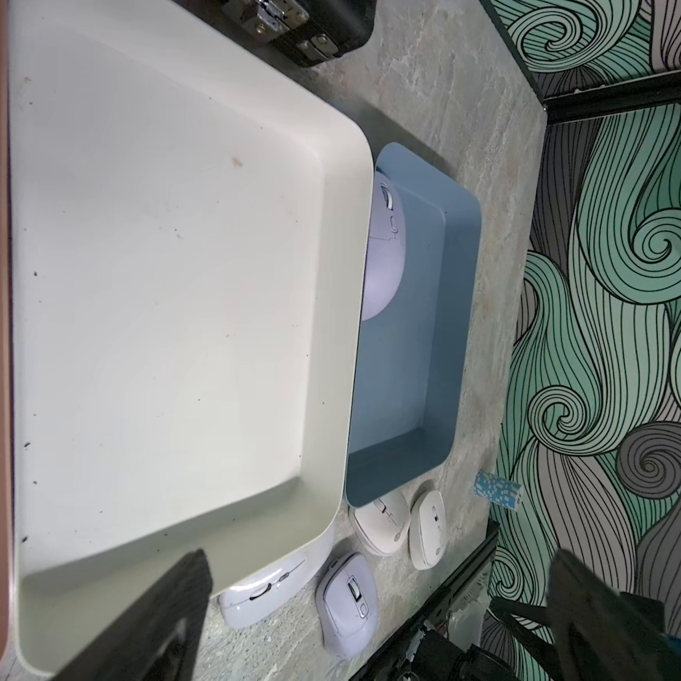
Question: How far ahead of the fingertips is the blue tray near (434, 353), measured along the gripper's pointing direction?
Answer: 0.331 meters

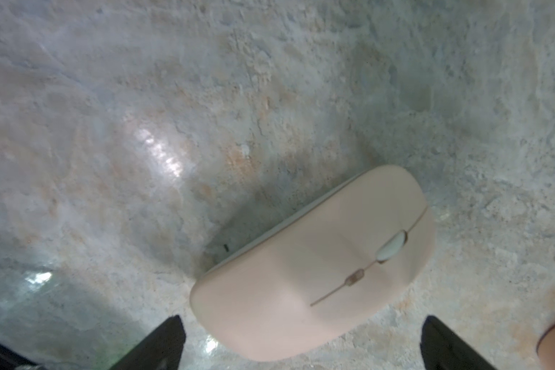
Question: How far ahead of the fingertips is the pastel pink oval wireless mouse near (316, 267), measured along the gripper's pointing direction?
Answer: 0.009 meters

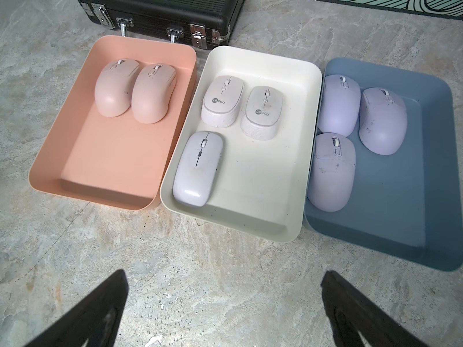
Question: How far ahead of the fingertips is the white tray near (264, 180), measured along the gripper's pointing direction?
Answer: 0.204 meters

